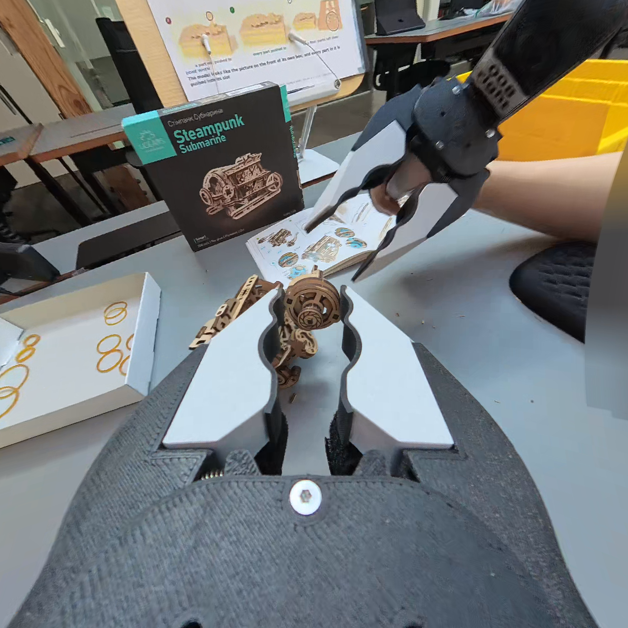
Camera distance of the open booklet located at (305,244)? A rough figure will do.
Maybe 37 centimetres.
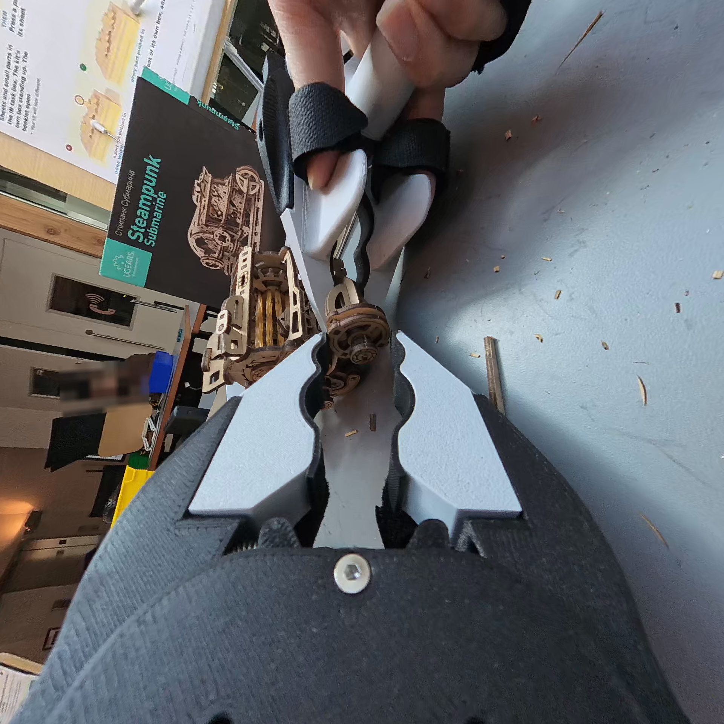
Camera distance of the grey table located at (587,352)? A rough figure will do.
Maybe 10 centimetres.
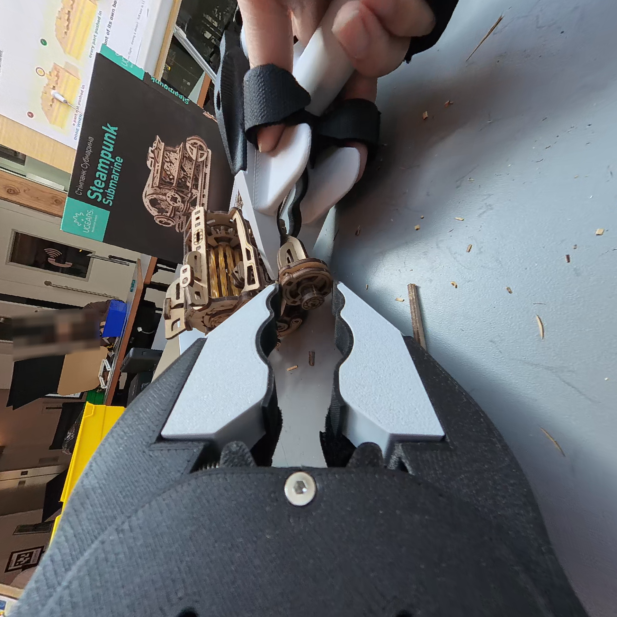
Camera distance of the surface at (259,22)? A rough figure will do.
Maybe 11 centimetres.
